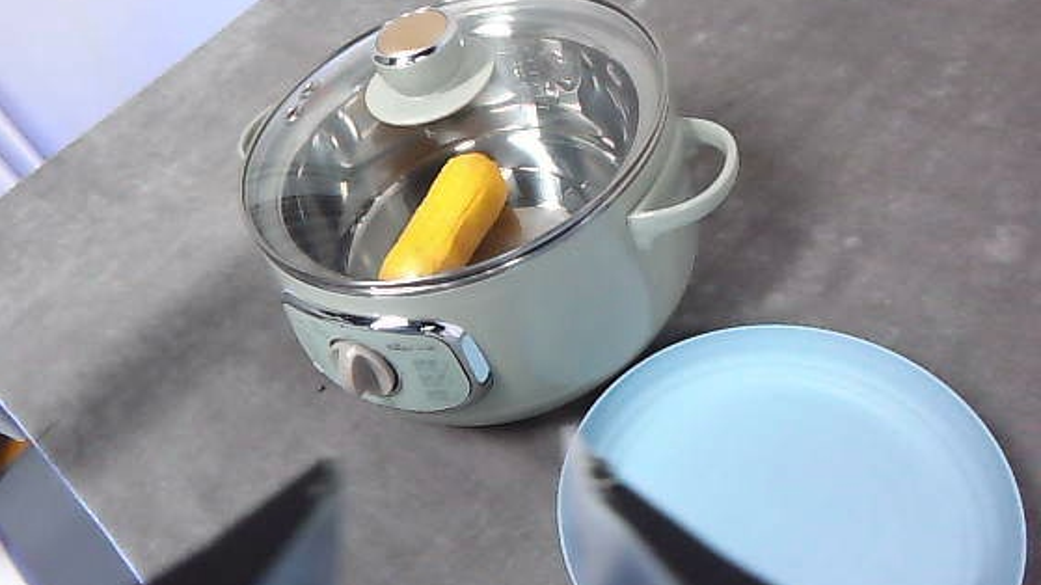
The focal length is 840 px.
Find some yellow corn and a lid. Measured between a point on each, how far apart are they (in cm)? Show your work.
Yellow corn: pixel (464, 202), depth: about 49.4 cm
Lid: pixel (542, 81), depth: about 52.1 cm
Difference across the image: about 9.2 cm
Depth difference = 52.1 - 49.4 = 2.7 cm
Straight-line distance = sqrt(difference across the image^2 + depth difference^2) = sqrt(9.2^2 + 2.7^2) = 9.6 cm
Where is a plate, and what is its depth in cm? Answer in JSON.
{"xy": [814, 455], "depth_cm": 41.5}
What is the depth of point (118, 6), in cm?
143.1
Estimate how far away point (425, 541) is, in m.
0.454
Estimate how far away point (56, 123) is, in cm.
144.6
